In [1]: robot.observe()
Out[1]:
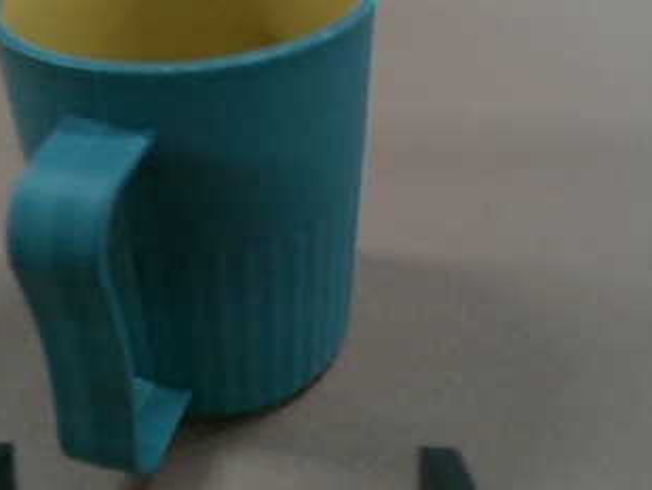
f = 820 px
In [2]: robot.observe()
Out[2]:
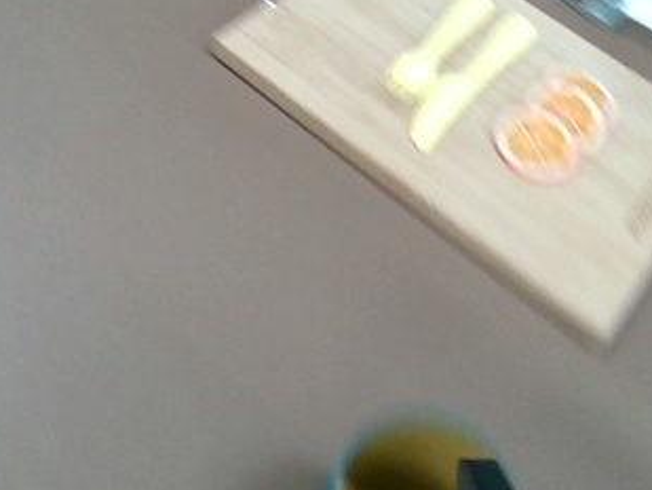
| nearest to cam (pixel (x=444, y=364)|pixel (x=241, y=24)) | Pixel (x=444, y=364). |
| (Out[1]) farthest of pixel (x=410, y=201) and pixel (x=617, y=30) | Pixel (x=617, y=30). |
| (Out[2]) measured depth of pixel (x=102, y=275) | 18.6 inches. |
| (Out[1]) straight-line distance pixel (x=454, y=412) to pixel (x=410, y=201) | 3.5 inches. |
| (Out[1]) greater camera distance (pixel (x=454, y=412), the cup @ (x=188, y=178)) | Pixel (x=454, y=412). |
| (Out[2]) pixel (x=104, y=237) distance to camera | 19.1 inches. |
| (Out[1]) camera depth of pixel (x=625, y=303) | 9.4 inches. |
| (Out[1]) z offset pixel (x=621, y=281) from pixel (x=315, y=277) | 2.4 inches. |
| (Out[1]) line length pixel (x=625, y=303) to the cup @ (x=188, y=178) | 5.7 inches. |
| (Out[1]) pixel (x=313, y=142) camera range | 6.2 inches. |
